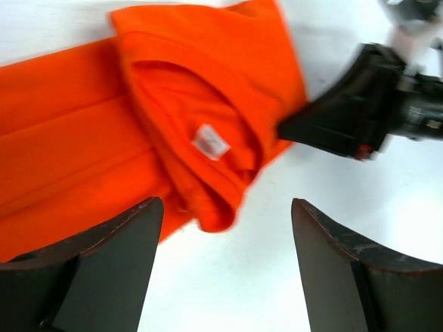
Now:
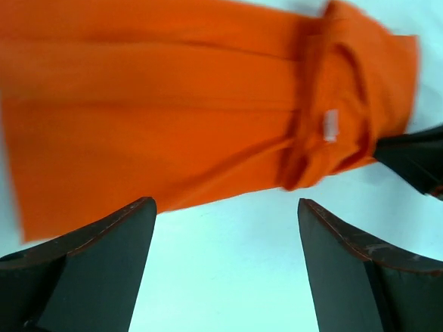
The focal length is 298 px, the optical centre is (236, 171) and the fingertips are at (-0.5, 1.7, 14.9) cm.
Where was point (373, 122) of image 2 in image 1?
[250, 117]
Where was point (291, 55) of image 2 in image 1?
[108, 92]
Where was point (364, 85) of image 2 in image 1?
[213, 86]
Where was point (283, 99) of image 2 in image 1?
[123, 147]
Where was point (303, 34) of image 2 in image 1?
[112, 60]
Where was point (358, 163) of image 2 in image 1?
[273, 155]
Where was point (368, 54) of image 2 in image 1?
[196, 50]
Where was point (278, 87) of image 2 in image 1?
[110, 136]
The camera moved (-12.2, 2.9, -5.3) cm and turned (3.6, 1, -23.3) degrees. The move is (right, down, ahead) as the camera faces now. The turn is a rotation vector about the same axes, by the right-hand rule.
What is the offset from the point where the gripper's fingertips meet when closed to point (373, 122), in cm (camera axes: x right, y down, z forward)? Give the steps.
Same point in image 1: (250, 117)
Lens distortion: small
Corrected for the turn = (250, 117) rotated by (-3.6, -1, 23.3) degrees = (261, 144)
Parallax in x = 261 − 373 = -112 px
Pixels from centre = 261 − 236 = 25 px
Depth = (focal length × move right − pixels from centre × move ahead) / parallax = (298 × (-12.2) − 25 × (-5.3)) / (-112) = (-3635.6 − (-132.5)) / (-112) = -3503.1 / (-112) = 31.3 cm
Right of the camera ≈ 14.6 cm
Down from the camera ≈ -5.2 cm
From the fingertips = (right, down, depth) − fingertips = (14.6, -5.2, 31.3) − (-0.5, 1.7, 14.9) = (15.1, -6.9, 16.4) cm
Is that point where the fingertips would close? no
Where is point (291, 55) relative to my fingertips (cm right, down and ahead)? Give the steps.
Same point in image 1: (108, 92)
Lens distortion: small
Corrected for the turn = (108, 92) rotated by (-3.6, -1, 23.3) degrees = (142, 66)
Parallax in x = 142 − 291 = -149 px
Pixels from centre = 142 − 236 = -94 px
Depth = (focal length × move right − pixels from centre × move ahead) / parallax = (298 × (-12.2) − (-94) × (-5.3)) / (-149) = (-3635.6 − 498.2) / (-149) = -4133.8 / (-149) = 27.7 cm
Right of the camera = (x − centre x) × depth / focal length = (291 − 236) × 27.7 / 298 = 5.1 cm
Down from the camera = (y − centre y) × depth / focal length = (55 − 171) × 27.7 / 298 = -10.8 cm
From the fingertips = (right, down, depth) − fingertips = (5.1, -10.8, 27.7) − (-0.5, 1.7, 14.9) = (5.6, -12.5, 12.8) cm
Is that point where the fingertips would close? no
